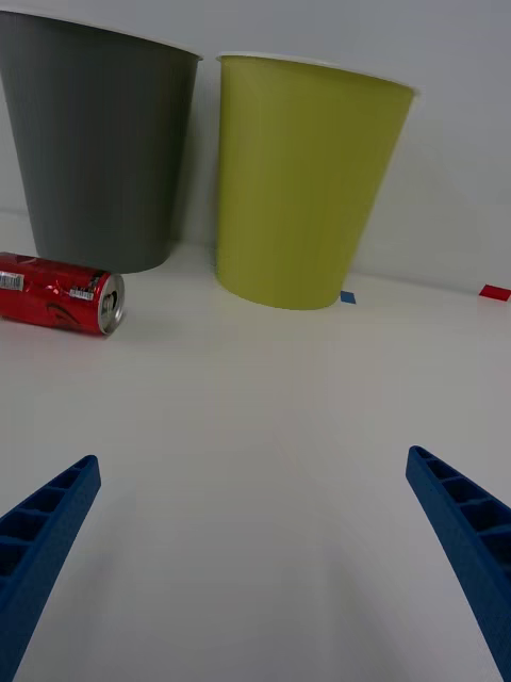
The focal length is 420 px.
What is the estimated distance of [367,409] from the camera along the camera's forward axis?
324mm

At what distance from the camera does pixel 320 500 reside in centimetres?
23.8

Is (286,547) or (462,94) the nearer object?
(286,547)

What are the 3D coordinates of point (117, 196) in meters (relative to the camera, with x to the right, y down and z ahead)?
(-0.141, -0.151, 0.431)

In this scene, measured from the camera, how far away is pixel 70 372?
0.304 m

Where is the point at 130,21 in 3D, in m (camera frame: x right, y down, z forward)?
(-0.143, -0.371, 0.480)

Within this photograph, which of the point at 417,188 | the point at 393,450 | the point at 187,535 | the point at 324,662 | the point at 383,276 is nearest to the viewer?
the point at 324,662

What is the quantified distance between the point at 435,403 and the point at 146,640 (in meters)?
0.276

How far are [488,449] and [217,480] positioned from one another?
20.3cm

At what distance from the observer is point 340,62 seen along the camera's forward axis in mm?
486

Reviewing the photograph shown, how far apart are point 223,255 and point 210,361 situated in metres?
0.178

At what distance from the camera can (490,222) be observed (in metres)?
0.579

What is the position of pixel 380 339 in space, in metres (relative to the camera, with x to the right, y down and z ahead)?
(0.133, -0.003, 0.438)

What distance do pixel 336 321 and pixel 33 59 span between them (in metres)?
0.372

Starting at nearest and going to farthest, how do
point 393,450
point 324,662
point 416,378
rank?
point 324,662
point 393,450
point 416,378

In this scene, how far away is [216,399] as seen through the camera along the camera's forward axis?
30.4 centimetres

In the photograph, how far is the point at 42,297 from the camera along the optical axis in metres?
0.328

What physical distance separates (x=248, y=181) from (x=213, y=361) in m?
0.186

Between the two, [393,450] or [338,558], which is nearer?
[338,558]

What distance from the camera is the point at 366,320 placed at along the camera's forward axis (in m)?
0.475

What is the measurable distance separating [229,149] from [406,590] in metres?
0.392

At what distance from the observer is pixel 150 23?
479 mm

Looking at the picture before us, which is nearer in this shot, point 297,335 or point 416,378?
point 416,378
